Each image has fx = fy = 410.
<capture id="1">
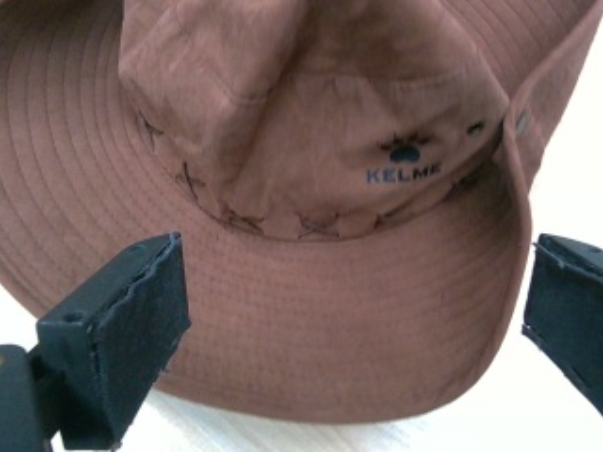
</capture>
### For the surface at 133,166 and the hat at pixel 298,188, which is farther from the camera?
the surface at 133,166

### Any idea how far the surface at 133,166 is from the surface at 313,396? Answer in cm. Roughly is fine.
approx. 15 centimeters

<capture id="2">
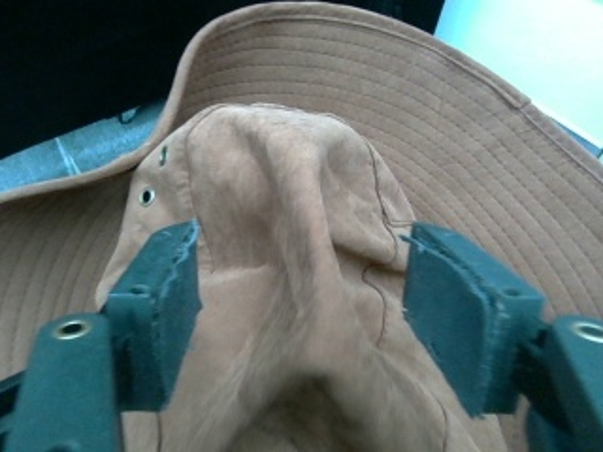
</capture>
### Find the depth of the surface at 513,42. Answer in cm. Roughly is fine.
approx. 131 centimeters

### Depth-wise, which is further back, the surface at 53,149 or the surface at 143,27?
the surface at 53,149

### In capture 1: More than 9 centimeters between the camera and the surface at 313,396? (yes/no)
yes

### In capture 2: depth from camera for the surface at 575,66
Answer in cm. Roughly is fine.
approx. 123 centimeters

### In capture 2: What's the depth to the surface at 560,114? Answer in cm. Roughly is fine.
approx. 132 centimeters

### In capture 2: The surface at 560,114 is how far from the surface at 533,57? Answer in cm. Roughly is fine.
approx. 19 centimeters

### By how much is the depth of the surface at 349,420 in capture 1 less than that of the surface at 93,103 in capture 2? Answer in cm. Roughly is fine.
108 centimeters

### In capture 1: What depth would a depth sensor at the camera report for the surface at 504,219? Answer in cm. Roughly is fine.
approx. 20 centimeters

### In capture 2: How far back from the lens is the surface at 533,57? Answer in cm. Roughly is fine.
approx. 129 centimeters

